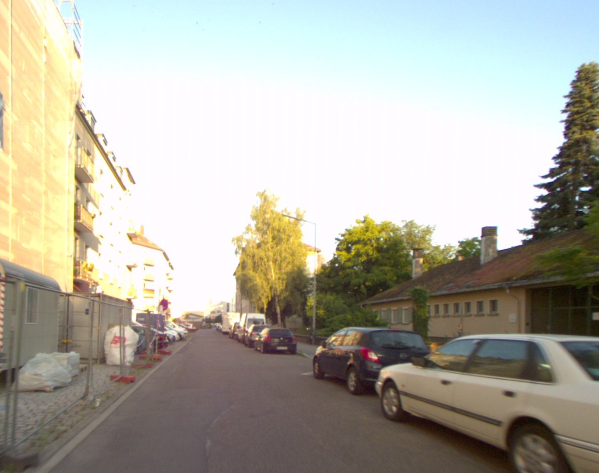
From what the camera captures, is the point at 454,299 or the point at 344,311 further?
the point at 344,311

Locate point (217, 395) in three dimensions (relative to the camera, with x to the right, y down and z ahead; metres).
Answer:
(-1.79, 3.45, 8.54)

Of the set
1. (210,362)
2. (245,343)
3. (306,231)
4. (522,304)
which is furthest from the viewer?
(306,231)

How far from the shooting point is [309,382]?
436 inches

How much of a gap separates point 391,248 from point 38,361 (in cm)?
4138

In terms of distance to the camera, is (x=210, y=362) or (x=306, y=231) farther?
(x=306, y=231)

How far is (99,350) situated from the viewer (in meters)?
13.1

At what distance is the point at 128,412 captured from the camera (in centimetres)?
683

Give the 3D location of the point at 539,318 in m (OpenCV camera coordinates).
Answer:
(10.96, 4.06, 22.10)

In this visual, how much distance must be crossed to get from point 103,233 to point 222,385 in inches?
1056

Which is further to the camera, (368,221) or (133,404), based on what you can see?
(368,221)

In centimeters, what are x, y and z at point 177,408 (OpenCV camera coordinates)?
(-232, 324, 722)

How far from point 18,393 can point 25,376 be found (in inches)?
19.2

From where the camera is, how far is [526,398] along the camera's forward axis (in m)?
4.14

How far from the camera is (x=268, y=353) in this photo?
20.9 metres

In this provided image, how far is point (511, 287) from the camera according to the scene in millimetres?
22538

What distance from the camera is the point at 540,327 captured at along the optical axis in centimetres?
2207

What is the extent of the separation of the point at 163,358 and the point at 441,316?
1888 cm

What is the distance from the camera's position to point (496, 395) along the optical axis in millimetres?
4424

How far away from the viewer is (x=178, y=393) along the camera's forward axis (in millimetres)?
8827

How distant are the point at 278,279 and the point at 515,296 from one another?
2630 cm

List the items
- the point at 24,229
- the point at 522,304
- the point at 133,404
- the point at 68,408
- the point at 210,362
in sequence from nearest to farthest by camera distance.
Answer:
the point at 68,408, the point at 133,404, the point at 210,362, the point at 24,229, the point at 522,304

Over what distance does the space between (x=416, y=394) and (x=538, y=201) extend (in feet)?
129
